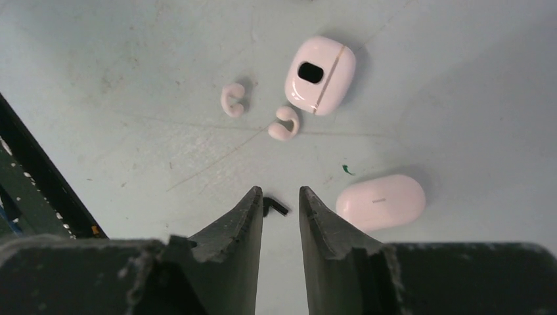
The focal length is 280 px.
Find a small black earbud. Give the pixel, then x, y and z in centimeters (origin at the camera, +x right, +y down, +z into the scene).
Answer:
(274, 207), at (-0.5, 4.3, 25.0)

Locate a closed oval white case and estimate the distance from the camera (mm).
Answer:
[381, 201], 212 mm

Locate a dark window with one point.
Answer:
[320, 74]

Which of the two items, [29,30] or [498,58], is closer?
[498,58]

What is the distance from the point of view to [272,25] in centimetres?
21.9

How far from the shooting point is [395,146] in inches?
8.80

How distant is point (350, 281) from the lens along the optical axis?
4.8 centimetres

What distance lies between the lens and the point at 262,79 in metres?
0.230

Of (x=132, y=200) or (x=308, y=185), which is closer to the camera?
(x=308, y=185)

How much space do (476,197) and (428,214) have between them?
0.123 ft

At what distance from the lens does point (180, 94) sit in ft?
0.806

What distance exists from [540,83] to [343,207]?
0.538 feet

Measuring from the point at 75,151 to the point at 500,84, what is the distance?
1.229 ft

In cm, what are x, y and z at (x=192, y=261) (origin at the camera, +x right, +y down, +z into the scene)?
(-1.3, 1.5, 4.2)

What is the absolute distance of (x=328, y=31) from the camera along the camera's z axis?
213 mm

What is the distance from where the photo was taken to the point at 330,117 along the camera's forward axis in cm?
22.7

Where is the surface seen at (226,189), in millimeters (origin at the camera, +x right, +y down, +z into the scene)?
(-49, 29, 259)

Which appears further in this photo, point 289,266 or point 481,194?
point 289,266

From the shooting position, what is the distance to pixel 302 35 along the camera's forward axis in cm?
21.7
